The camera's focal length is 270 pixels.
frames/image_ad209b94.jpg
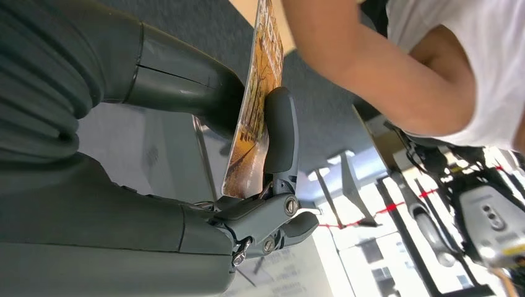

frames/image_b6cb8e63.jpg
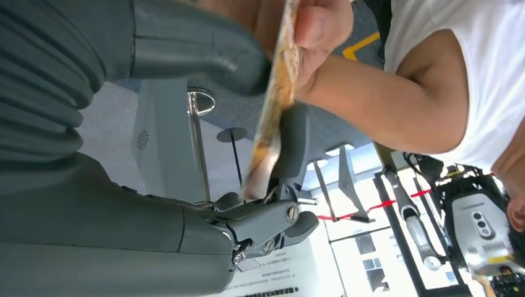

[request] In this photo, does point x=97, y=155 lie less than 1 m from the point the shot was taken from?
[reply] No.
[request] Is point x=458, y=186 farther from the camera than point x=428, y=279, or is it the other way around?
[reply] Point x=428, y=279.
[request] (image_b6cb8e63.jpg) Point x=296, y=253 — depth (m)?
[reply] 4.22 m.
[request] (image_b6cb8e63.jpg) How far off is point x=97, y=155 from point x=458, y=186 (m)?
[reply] 2.47 m.
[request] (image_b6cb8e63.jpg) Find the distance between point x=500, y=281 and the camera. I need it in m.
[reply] 1.26 m.
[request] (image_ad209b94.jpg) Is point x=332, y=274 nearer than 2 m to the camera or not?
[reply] No.
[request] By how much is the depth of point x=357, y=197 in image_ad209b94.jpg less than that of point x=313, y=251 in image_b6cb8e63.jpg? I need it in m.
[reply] 1.08 m.
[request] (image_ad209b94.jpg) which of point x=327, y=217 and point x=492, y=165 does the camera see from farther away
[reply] Point x=327, y=217.
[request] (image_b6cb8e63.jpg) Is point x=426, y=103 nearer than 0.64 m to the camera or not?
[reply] Yes.
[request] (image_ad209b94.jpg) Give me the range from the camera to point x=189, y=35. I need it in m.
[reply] 1.23 m.
